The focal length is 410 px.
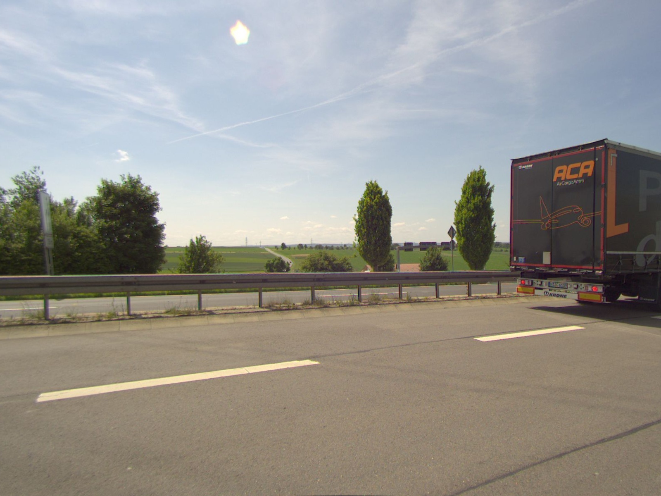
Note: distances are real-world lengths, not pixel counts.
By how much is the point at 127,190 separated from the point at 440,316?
35807mm

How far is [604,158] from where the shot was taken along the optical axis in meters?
8.97

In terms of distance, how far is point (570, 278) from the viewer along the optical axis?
12146mm

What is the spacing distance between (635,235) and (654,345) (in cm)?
425

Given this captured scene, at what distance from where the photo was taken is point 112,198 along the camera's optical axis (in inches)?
1441

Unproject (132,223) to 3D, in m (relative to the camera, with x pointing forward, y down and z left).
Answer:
(36.13, -2.02, 17.15)

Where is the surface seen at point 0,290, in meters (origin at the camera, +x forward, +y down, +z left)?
(7.03, 0.68, 5.50)

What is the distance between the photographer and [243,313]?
8.39 m

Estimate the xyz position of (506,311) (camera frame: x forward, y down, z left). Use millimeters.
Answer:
(9505, 1462, -4209)

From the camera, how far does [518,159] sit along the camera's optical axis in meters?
10.8

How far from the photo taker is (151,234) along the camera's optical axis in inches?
1483

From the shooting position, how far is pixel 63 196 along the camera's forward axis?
38.8 meters

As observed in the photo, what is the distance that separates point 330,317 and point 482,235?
93.6 ft

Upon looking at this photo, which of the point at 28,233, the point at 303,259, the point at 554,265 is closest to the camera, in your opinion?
the point at 554,265

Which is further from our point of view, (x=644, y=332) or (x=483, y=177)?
(x=483, y=177)

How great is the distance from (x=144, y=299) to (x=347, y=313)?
23.4 ft

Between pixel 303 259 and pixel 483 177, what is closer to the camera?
pixel 483 177

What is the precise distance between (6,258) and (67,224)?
4.53 meters

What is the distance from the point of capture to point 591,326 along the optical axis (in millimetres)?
7811

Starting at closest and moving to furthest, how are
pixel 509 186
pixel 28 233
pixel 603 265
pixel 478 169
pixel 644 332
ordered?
pixel 644 332 < pixel 603 265 < pixel 509 186 < pixel 28 233 < pixel 478 169

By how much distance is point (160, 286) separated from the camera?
8.15 metres

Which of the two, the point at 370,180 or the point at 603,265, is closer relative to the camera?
the point at 603,265

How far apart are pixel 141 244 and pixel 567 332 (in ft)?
118
